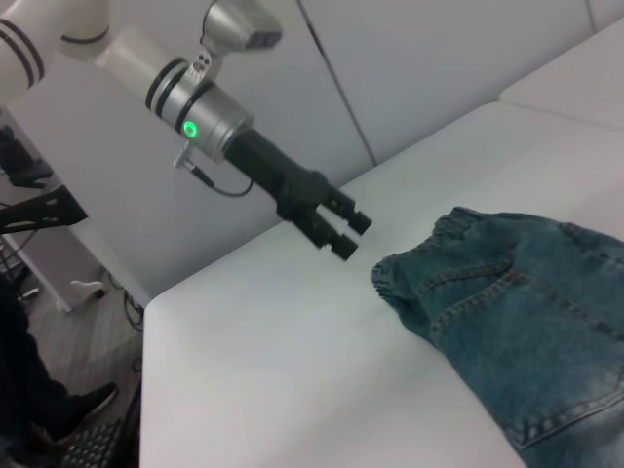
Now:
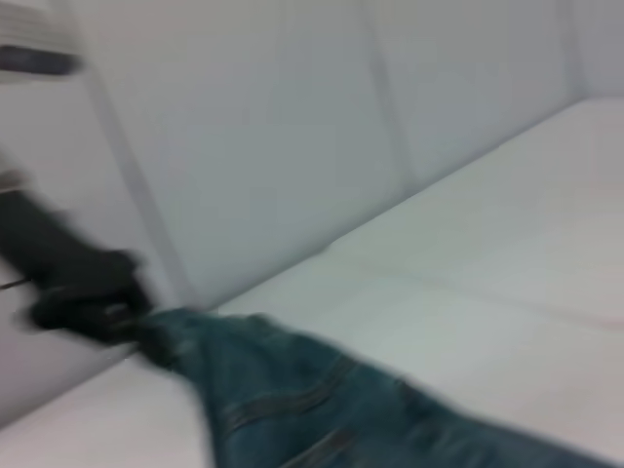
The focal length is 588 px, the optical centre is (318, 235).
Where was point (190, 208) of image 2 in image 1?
[371, 53]
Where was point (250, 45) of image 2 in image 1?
out of view
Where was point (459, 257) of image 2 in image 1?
out of view
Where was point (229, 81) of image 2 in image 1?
out of view
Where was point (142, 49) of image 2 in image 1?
out of view
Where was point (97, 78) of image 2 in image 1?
out of view
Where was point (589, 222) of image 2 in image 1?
out of view
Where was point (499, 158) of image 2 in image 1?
out of view
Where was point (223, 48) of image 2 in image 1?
out of view
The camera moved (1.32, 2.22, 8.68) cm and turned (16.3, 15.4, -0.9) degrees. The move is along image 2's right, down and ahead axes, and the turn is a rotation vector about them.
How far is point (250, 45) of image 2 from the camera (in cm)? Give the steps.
Match in image 1: out of view, so can't triangulate
Depth ~ 75.9 cm
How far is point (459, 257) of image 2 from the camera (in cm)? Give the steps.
Match in image 1: out of view, so can't triangulate
Depth ~ 68.7 cm
